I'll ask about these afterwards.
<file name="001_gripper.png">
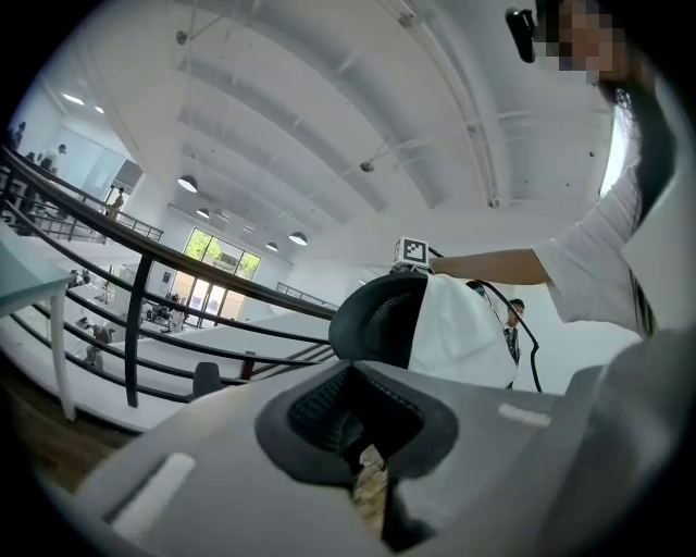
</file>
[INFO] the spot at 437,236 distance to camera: 265.1 cm
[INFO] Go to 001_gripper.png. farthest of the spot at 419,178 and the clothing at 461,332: the spot at 419,178
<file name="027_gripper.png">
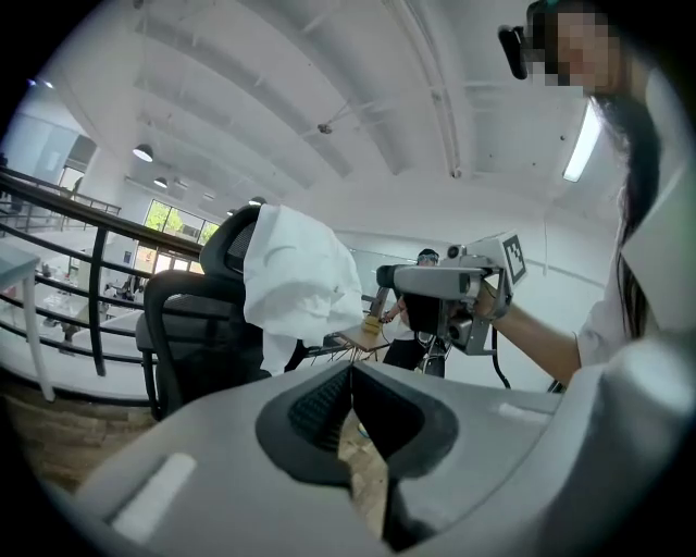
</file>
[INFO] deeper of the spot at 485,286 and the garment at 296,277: the garment at 296,277
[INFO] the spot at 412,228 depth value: 247.5 cm
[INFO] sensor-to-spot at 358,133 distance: 218.1 cm
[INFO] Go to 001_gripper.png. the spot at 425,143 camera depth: 175.0 cm
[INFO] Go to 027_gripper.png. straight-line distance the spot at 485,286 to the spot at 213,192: 691.3 cm
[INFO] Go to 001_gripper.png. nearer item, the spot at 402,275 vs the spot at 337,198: the spot at 402,275
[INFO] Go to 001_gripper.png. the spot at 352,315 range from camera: 23.1 cm
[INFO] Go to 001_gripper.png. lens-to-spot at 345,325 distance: 22.7 cm
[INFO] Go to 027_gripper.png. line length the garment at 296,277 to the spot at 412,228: 263.6 cm
